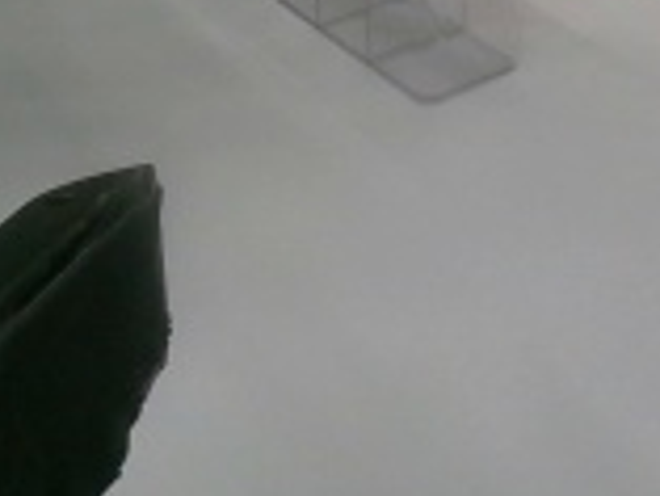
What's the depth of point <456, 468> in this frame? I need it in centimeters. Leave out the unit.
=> 26.5
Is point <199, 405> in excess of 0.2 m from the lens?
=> yes
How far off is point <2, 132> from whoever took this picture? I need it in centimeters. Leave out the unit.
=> 38.9
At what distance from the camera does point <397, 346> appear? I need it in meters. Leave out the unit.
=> 0.298
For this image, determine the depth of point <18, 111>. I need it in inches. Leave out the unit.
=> 15.8
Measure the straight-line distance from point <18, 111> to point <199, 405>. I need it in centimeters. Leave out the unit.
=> 18.1
